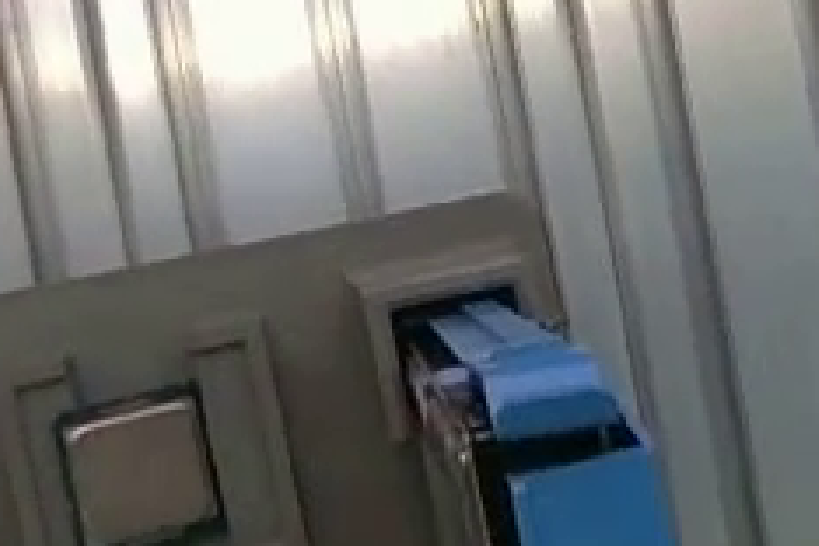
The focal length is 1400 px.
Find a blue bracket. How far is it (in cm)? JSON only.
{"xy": [582, 481], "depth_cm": 18.8}
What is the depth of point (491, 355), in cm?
20.2
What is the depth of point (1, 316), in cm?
33.7
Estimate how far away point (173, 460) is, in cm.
32.9
